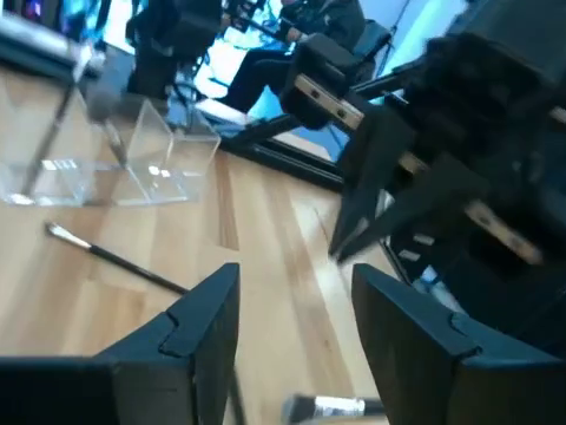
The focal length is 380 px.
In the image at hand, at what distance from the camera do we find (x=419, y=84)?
0.21 metres

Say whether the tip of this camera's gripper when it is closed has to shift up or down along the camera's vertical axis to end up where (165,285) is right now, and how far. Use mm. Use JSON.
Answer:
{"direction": "down", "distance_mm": 39}

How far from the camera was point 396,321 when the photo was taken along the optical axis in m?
0.08

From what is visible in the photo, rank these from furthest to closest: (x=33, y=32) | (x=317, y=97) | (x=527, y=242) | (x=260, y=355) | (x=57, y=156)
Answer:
(x=33, y=32), (x=57, y=156), (x=260, y=355), (x=317, y=97), (x=527, y=242)

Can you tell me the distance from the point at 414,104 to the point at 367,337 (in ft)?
0.51

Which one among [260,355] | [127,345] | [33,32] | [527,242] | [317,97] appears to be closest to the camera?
[127,345]

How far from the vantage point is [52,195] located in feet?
1.06

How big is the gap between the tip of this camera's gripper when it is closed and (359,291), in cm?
1.7

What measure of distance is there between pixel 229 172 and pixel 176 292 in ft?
0.79

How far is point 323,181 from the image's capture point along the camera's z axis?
0.63 metres

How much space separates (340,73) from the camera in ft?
0.73

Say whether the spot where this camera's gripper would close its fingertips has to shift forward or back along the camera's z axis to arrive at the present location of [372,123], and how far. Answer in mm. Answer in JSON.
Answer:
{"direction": "forward", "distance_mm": 96}

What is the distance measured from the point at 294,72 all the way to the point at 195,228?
0.21m

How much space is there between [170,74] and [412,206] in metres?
0.40

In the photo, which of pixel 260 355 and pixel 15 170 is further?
pixel 15 170

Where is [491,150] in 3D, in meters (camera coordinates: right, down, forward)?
(0.107, -0.032, 0.202)

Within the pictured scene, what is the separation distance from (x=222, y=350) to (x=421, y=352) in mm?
40

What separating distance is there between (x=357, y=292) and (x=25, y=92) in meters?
0.48

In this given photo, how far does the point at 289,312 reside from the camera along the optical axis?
357mm

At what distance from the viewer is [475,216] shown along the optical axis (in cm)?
20.7

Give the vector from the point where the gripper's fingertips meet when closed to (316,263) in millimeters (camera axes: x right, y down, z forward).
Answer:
(34, 39, 335)

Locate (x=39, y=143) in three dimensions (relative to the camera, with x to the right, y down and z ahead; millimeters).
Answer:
(-244, -69, 369)

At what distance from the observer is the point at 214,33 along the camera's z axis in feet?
1.53

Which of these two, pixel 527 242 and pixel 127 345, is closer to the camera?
pixel 127 345

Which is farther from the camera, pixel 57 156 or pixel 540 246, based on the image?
pixel 57 156

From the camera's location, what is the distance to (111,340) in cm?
24.9

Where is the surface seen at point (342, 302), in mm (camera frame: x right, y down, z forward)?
(63, 96, 410)
